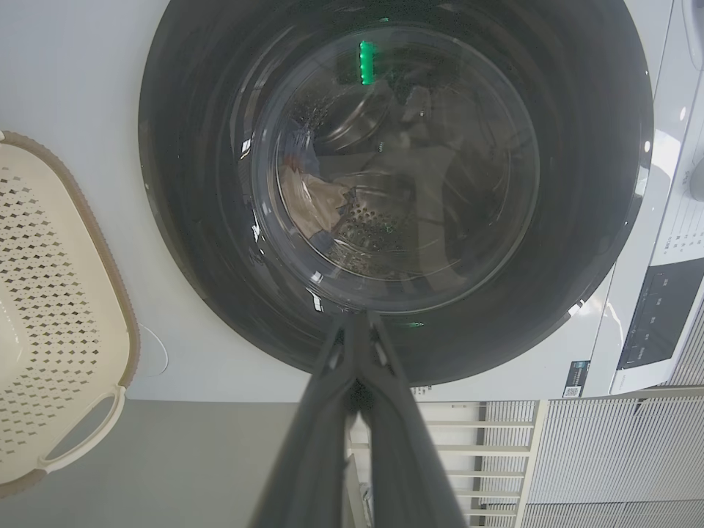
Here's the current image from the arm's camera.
Straight-line distance, point (383, 256) to the door seen at (191, 221), in cm? -> It's about 21.9cm.
Where along the depth axis is the door seen at (191, 221), counting from the camera, in cm? -> The depth is 38.4cm.
Checking: how far is point (155, 305) from my camera right now, in cm? -> I'd say 47.6cm.
Point (155, 316): less than 60cm from camera? (yes/no) -> Yes
